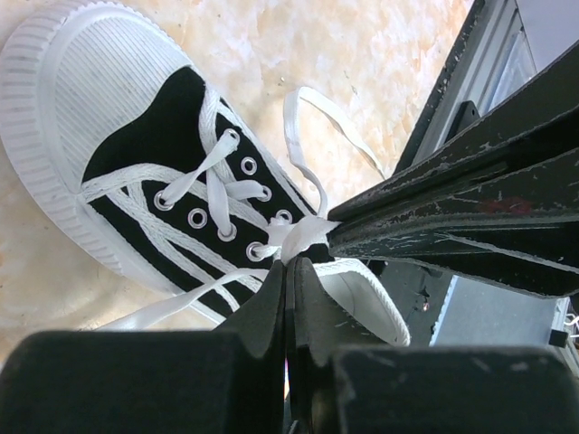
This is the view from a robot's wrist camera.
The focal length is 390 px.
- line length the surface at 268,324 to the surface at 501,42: 575 mm
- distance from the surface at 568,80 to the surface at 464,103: 390 mm
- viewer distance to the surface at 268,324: 85 mm
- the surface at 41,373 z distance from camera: 32 mm
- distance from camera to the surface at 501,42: 512 mm
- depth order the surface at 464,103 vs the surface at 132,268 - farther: the surface at 464,103
